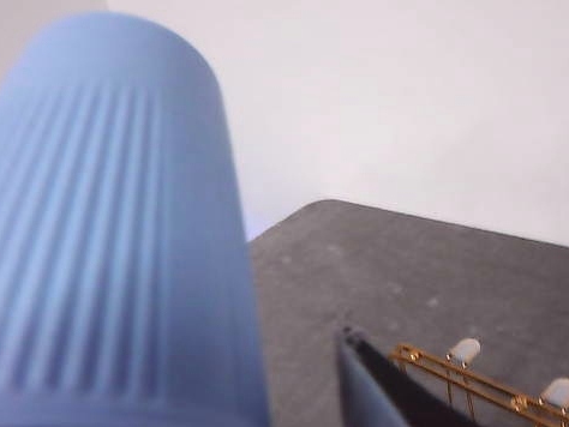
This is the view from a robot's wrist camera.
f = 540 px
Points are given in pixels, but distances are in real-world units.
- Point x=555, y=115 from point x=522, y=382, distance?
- A straight line from point x=555, y=115 to point x=522, y=382 would be 34.1 cm long.
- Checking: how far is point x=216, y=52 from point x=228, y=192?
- Point x=228, y=192 lies at a distance from point x=216, y=52 of about 110.9 cm.
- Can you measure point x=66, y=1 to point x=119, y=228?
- Measured point to point, point x=66, y=1 and point x=119, y=228 are 140.6 cm apart.
